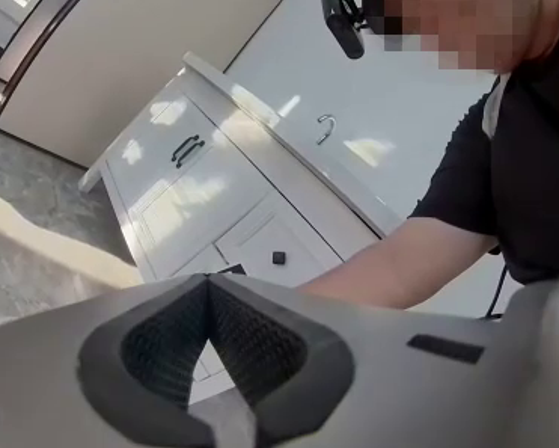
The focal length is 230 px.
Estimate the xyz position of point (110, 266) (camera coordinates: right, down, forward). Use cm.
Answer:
(-63.4, 20.2, 74.6)

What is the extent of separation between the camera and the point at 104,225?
32.74 inches

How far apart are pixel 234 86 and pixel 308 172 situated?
0.36m

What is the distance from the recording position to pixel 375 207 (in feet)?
1.75

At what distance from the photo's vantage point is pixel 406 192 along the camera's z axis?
3.290 ft

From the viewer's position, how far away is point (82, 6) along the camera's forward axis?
0.39 meters

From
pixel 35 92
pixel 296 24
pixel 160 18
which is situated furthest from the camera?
pixel 296 24

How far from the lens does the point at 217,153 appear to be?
0.66 meters

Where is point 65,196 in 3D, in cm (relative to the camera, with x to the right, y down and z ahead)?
(-87.7, -6.5, 68.0)

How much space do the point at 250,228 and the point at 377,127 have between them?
83.8cm

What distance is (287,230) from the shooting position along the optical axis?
60.6 cm

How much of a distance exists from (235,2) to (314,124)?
0.91 metres

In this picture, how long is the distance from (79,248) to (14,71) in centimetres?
107.1

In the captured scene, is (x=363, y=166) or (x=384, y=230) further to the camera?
(x=363, y=166)

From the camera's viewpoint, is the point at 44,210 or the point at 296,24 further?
the point at 296,24

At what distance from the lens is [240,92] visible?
0.62 metres

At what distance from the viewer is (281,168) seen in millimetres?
619

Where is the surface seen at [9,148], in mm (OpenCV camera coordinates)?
(-1046, -235, 458)

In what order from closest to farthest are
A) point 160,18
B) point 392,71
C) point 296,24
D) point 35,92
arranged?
point 35,92 < point 160,18 < point 392,71 < point 296,24

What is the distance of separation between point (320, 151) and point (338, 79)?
824mm

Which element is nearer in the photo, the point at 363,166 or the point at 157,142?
the point at 157,142

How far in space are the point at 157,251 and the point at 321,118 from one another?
895mm

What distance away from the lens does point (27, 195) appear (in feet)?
1.63
